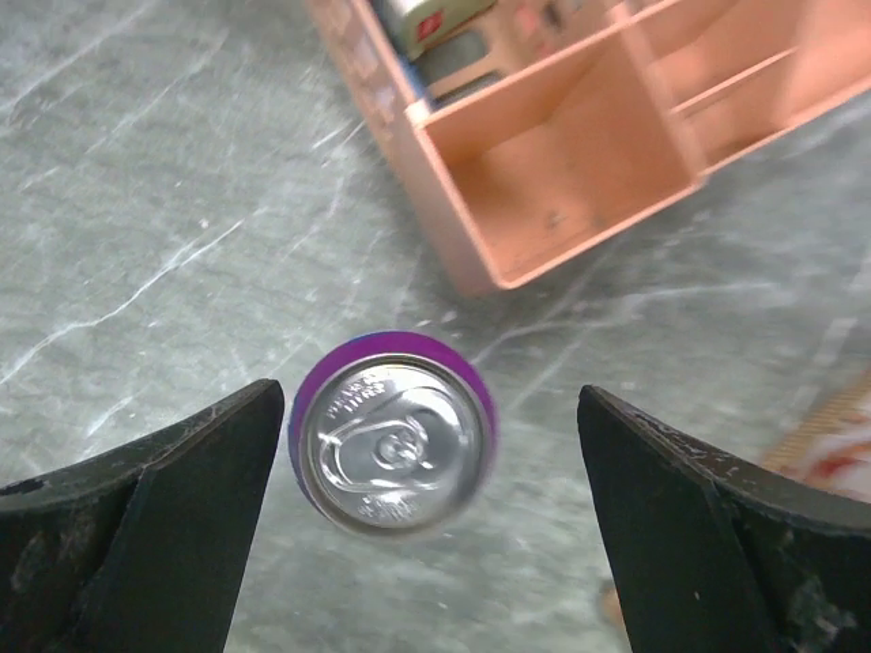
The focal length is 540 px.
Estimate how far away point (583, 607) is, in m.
0.275
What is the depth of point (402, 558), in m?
0.265
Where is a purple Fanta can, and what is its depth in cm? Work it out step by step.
Pixel: (391, 427)
Endpoints: (289, 435), (497, 435)
Span in the image = 497 - 289 = 208 px
Actual span ≈ 6.2 cm
Distance from the camera = focal length · actual span / span in the image = 540 · 6.2 / 208 = 16.1 cm
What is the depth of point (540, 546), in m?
0.273
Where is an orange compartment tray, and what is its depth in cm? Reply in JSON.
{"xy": [618, 102], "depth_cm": 20.5}
